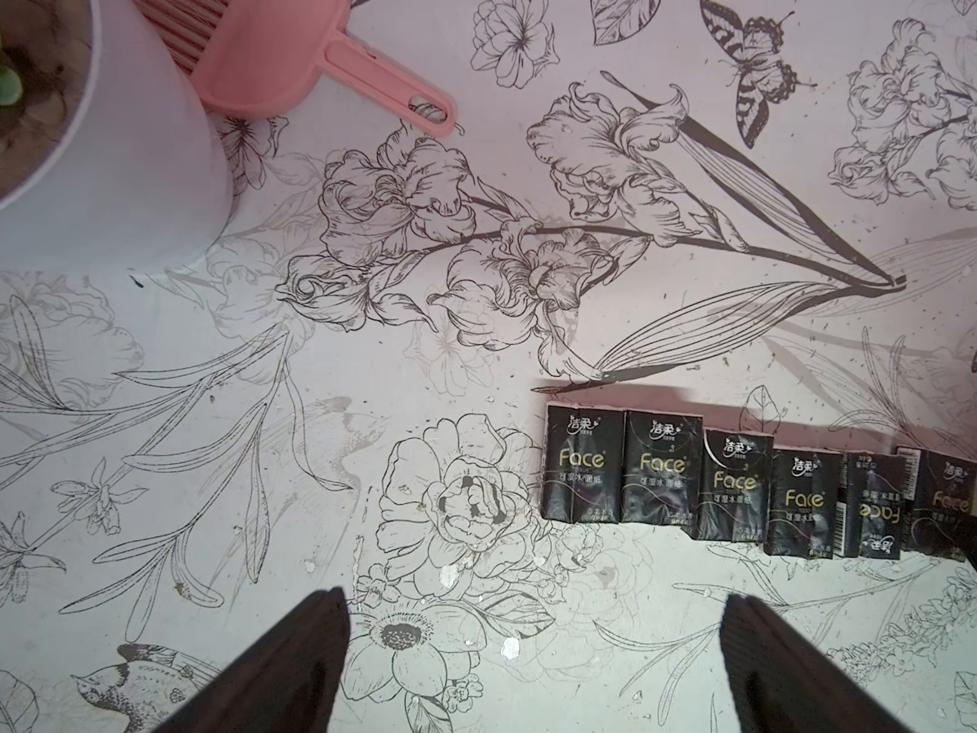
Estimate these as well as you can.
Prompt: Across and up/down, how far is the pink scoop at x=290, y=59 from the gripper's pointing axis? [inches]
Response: Left: 5.6 in; up: 5.0 in.

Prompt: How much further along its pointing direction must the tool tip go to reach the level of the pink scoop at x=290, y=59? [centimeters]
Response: About 23.2 cm.

